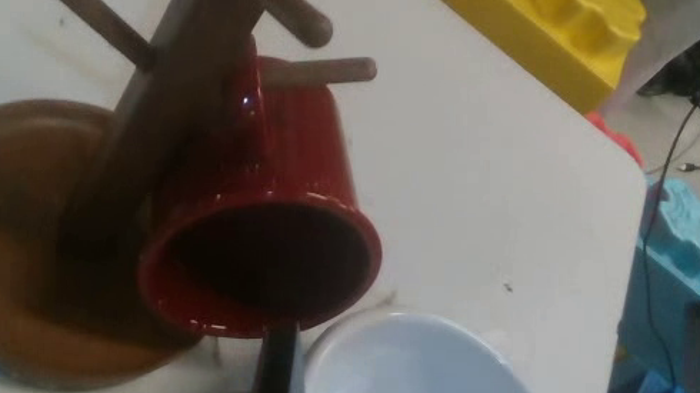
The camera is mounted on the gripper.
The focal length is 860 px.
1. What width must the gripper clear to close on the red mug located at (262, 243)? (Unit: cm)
9.4
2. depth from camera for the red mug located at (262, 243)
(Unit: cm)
40.2
